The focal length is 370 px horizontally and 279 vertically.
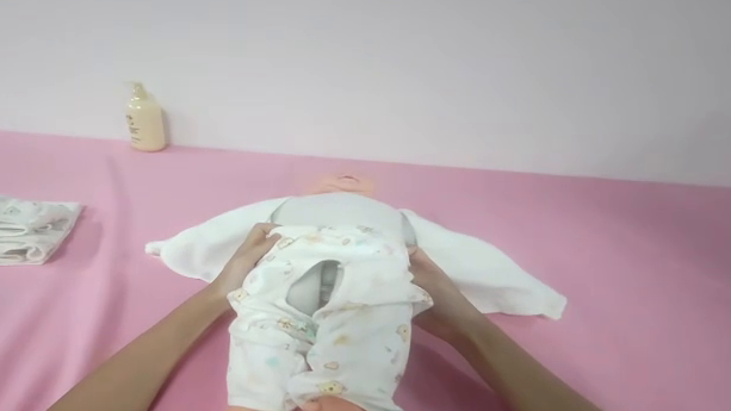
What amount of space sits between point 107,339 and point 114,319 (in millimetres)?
33

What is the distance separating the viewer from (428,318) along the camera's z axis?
378 millimetres

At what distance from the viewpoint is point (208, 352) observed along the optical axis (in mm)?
284

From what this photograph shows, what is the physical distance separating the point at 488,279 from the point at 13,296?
54.4 centimetres

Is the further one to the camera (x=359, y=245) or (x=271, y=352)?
(x=359, y=245)

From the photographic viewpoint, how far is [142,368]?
23.2 cm

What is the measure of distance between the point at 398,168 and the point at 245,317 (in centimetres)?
64.0

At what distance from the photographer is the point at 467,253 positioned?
1.574ft

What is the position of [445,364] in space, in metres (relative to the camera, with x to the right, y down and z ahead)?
(0.080, 0.207, 0.374)

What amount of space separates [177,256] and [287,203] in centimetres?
17.2

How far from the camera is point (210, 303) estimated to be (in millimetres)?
308

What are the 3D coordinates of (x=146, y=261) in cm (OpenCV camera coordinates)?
(-28.0, 9.0, 42.7)

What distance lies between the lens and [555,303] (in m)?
0.487

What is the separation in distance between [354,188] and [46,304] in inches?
17.03

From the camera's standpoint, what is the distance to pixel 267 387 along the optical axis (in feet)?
0.802

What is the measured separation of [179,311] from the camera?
0.290m

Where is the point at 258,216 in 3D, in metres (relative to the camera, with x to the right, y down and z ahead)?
(-0.137, 0.015, 0.481)

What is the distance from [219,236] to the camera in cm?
44.3

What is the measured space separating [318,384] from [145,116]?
0.805 m
